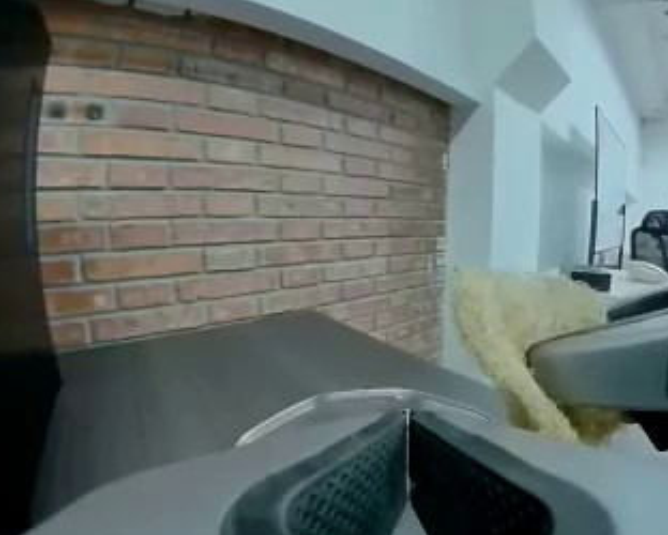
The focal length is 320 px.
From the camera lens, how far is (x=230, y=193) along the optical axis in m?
0.72

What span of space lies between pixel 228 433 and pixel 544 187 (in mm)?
1598

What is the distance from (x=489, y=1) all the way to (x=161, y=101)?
3.635ft

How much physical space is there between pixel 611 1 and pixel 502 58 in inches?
100.03

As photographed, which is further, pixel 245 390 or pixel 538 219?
pixel 538 219

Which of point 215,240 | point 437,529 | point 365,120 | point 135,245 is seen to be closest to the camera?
point 437,529

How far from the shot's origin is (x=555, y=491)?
0.154ft

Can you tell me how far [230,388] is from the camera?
471 mm

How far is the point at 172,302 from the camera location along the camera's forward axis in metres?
0.68

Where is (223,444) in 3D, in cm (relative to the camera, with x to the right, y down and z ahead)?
(-13.1, 20.0, 34.9)

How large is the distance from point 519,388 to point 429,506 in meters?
0.05

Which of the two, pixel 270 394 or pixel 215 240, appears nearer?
pixel 270 394

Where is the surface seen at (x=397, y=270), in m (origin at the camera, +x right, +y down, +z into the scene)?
(0.205, 0.011, 1.040)

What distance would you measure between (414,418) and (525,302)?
6.3 cm

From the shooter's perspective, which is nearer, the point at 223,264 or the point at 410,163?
the point at 223,264

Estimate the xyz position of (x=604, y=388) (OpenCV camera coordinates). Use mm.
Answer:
(94, 46, 86)

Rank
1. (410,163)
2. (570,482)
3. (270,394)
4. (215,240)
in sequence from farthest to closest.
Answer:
(410,163) → (215,240) → (270,394) → (570,482)

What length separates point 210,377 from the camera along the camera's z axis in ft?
1.65

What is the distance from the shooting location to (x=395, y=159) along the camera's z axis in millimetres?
970

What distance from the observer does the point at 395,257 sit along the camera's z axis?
3.364ft

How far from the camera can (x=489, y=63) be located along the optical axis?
903 mm

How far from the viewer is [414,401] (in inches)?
16.32

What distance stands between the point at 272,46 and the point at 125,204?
0.49m
